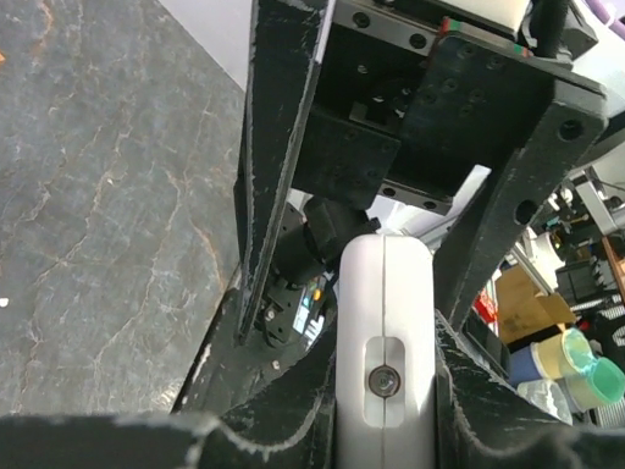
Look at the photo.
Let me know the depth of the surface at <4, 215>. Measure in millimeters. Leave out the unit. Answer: 441
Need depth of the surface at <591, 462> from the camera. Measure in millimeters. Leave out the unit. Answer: 31
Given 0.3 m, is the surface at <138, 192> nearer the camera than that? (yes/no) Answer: No
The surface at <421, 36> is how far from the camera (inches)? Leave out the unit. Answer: 6.8
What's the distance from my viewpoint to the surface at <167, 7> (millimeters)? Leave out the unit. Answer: 732
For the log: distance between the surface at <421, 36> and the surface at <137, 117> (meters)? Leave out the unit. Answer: 0.480
